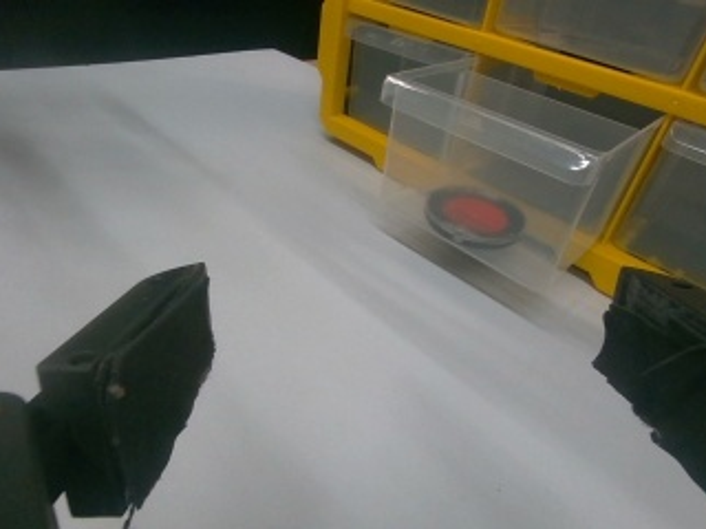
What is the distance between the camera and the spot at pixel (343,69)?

roughly 0.396 m

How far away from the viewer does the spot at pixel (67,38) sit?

roughly 0.510 m

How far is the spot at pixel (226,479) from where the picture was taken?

roughly 0.175 m

